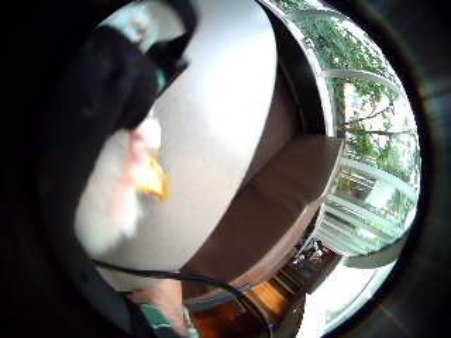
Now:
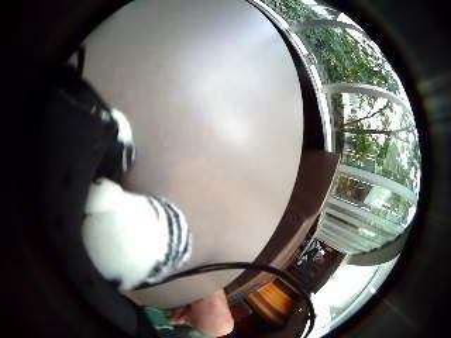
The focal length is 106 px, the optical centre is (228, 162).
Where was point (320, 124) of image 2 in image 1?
[320, 109]
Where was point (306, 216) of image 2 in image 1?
[307, 202]
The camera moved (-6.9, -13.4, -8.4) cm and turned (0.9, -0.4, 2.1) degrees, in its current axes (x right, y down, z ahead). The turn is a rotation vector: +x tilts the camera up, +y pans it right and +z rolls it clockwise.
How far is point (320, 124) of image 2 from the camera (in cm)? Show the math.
Match in image 1: (320, 109)
Lens distortion: too large to triangulate
Estimated depth ~ 69.0 cm
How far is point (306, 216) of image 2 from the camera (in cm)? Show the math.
Match in image 1: (307, 202)
Lens distortion: too large to triangulate
Estimated depth ~ 49.0 cm
